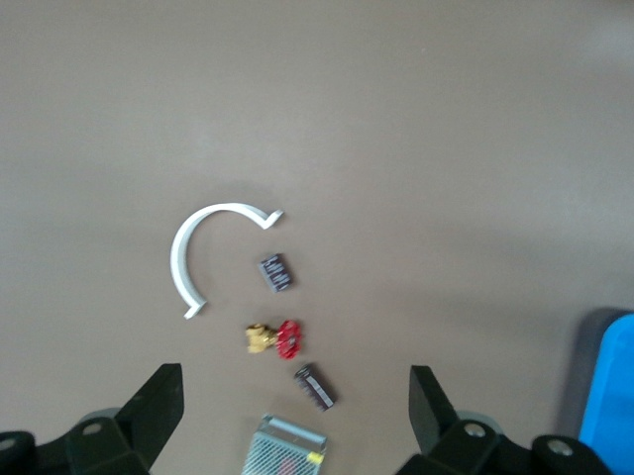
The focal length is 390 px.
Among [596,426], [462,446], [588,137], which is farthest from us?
[596,426]

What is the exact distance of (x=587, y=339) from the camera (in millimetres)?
488

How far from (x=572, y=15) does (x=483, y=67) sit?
110 millimetres

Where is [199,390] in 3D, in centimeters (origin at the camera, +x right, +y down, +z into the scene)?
(-18.2, 22.5, 57.7)

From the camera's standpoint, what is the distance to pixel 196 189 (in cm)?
53.8

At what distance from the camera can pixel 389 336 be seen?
525 mm

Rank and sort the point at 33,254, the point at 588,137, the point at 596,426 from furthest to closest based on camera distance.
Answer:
the point at 33,254 > the point at 596,426 > the point at 588,137

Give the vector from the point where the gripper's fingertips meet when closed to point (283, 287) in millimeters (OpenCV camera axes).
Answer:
(-38, -1, 346)

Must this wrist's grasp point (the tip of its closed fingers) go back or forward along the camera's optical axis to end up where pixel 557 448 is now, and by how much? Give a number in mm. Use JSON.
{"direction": "back", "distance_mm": 70}

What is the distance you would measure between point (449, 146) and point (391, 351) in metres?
0.282

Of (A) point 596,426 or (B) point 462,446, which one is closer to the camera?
(B) point 462,446

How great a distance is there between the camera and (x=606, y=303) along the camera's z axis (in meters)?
0.480

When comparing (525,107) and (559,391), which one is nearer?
(525,107)

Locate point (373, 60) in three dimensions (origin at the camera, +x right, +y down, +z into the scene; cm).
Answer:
(6.8, -22.9, 48.4)

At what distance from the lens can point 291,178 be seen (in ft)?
1.698

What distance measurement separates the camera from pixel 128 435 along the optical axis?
0.367 ft

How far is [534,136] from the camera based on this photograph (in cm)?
46.8

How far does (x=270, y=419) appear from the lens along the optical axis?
56.0 centimetres

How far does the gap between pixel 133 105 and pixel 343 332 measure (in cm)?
43.4

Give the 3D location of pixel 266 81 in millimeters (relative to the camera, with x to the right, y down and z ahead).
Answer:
(-70, -212, 506)

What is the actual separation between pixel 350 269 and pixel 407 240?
85 mm

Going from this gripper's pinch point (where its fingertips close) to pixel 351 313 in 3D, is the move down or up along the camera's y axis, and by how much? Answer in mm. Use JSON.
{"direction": "down", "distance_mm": 36}

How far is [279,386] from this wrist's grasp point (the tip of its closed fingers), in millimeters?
423

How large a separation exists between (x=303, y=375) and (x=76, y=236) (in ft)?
1.304

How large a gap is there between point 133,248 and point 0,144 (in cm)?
25.8

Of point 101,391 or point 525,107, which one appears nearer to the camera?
point 525,107

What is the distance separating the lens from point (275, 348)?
0.551 meters
